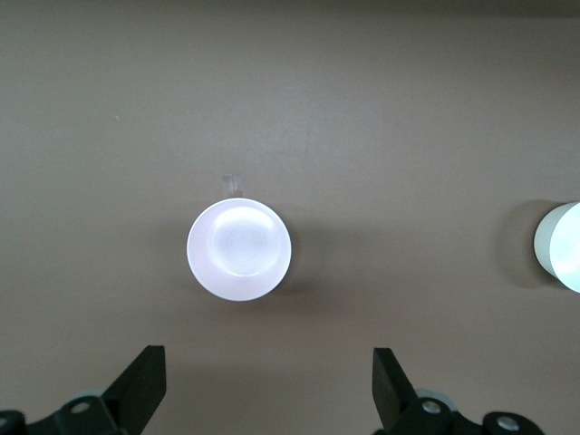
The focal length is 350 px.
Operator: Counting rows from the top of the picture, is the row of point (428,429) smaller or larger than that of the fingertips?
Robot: Larger.
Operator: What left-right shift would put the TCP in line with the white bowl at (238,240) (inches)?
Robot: Left: 2.3 in.
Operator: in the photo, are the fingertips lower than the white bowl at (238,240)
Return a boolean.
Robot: True.
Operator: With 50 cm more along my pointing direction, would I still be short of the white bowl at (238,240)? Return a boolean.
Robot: False
